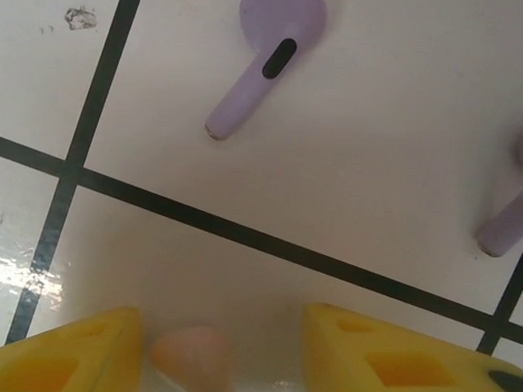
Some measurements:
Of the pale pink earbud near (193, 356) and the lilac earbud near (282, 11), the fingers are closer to the pale pink earbud.
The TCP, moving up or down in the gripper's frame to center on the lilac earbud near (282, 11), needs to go 2.4 inches up.
